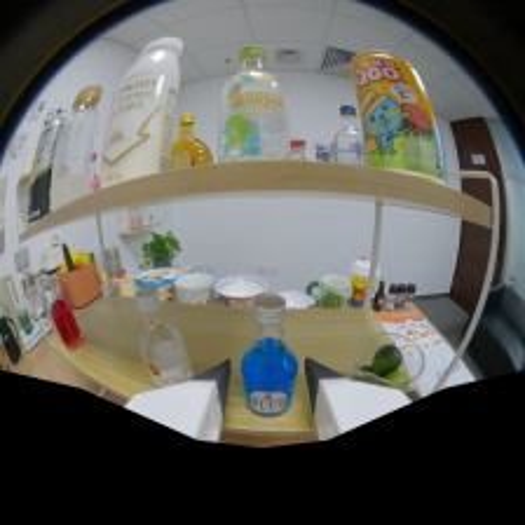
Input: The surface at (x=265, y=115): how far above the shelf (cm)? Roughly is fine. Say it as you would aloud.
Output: twenty centimetres
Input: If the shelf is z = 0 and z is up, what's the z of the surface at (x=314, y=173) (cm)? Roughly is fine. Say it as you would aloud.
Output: seventeen centimetres
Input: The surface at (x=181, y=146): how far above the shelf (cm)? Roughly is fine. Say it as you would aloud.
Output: twenty-two centimetres
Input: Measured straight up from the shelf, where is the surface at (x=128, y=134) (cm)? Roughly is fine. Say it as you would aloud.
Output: twenty-one centimetres
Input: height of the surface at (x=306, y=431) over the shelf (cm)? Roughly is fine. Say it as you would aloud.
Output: zero centimetres
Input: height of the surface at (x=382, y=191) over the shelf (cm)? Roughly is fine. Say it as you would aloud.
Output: sixteen centimetres
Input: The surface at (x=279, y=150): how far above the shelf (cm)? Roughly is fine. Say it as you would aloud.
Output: eighteen centimetres
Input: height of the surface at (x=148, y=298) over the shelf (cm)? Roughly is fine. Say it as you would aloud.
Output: ten centimetres
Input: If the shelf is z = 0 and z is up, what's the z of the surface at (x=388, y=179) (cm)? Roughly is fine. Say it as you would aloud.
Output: seventeen centimetres
